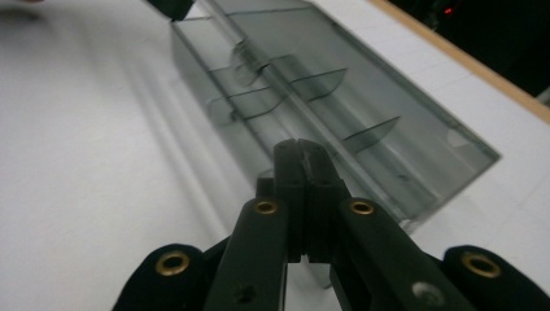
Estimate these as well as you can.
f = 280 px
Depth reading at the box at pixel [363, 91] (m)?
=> 0.221m
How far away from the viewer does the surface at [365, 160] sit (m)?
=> 0.202m
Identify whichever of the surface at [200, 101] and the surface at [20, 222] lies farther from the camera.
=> the surface at [200, 101]
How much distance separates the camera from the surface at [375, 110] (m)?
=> 0.218m
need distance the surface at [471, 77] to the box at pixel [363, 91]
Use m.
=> 0.200m
